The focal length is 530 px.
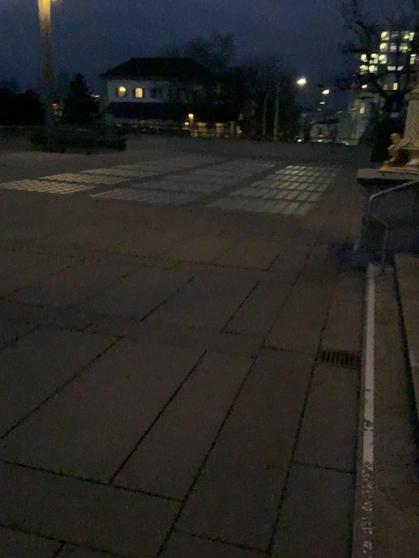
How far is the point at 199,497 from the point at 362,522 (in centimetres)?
76

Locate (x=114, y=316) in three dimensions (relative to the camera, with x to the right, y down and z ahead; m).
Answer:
(-0.85, 0.34, 4.79)

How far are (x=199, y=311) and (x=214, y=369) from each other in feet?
3.75

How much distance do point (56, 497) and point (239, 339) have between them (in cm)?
220

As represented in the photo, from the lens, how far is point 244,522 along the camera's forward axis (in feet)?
7.93

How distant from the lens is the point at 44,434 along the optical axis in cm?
303

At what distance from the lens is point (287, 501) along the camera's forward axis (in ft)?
8.37

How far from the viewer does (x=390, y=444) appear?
2762mm

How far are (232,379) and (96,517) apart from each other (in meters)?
1.55

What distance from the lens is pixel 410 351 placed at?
3.76 meters

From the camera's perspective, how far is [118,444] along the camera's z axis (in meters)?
2.97

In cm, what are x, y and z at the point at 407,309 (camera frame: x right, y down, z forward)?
(169, 26, 451)

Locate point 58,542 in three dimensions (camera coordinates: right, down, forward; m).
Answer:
(-0.64, 1.11, 2.28)

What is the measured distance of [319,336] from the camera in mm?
4552

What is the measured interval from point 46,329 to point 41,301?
607mm

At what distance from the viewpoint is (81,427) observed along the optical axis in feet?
10.2

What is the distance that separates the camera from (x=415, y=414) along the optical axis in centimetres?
298

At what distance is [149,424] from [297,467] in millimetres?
902
